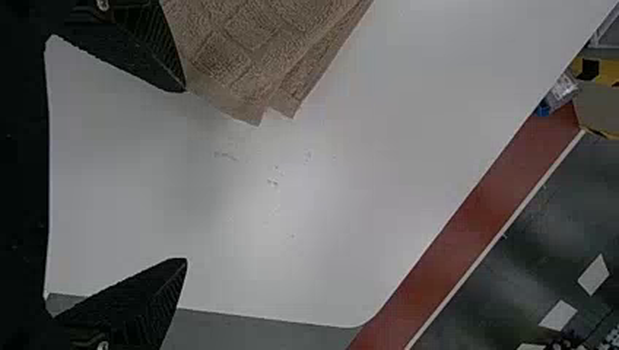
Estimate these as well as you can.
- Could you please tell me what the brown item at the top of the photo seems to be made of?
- It seems to be made of a soft, textured fabric, like terry cloth.
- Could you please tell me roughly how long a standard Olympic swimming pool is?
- 50 metres
- Say how far pixel (x=575, y=258) is from the towel at (x=248, y=51).
- Approximately 5.72 meters.
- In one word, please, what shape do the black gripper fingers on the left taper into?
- Triangular
- Along the viewing direction, how far away is pixel (x=584, y=218)?
- Approximately 3.70 meters.
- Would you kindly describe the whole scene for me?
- A white tabletop with a few small dark marks fills most of the view, and a folded brown cloth lies at its top edge. Two black, ridged gripper fingers reach in from the left. Beyond the table there is a reddish-brown strip and a dark floor with some white patches, with yellow and black striped markings at the upper right.
